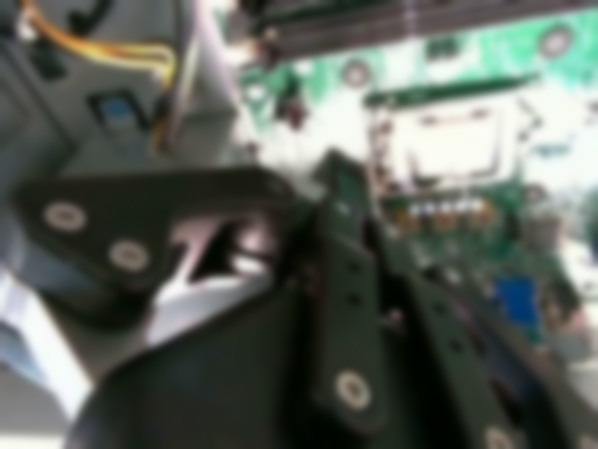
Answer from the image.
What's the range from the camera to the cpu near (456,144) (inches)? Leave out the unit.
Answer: 7.4
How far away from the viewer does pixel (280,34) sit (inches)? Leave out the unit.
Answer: 6.5
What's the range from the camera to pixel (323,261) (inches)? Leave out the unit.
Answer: 3.7
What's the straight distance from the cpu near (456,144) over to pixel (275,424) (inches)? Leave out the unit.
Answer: 6.2
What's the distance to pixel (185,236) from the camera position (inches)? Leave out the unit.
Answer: 3.8
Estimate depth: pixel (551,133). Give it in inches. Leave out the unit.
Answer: 7.3
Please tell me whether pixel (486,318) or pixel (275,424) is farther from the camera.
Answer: pixel (486,318)
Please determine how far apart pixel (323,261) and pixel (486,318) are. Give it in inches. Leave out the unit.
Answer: 1.9
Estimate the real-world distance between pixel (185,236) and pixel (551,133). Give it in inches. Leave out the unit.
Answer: 6.6
